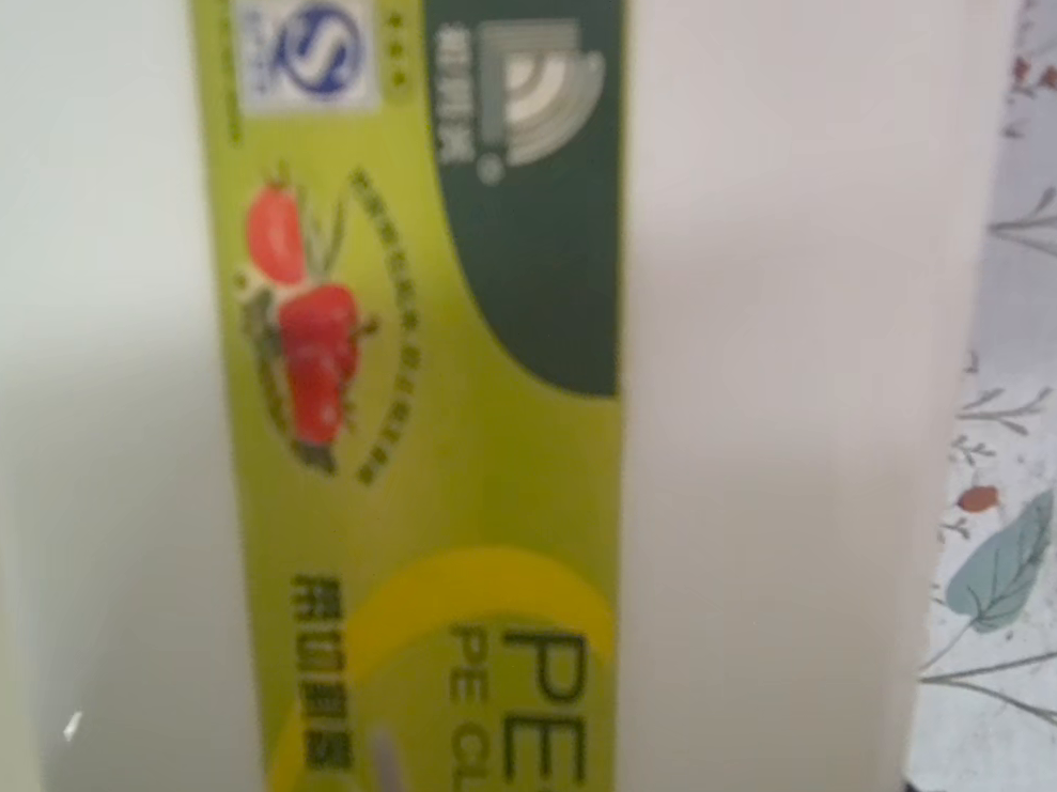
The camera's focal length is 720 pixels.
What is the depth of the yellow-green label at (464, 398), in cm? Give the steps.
True size: about 3.2 cm
Endpoints: (230, 398), (618, 398)
Apparent size = 618 - 230 = 388 px
Distance = focal length * true size / apparent size = 720 * 3.2 / 388 = 5.9 cm
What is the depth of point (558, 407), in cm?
6.0
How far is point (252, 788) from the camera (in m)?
0.066
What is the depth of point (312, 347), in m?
0.059
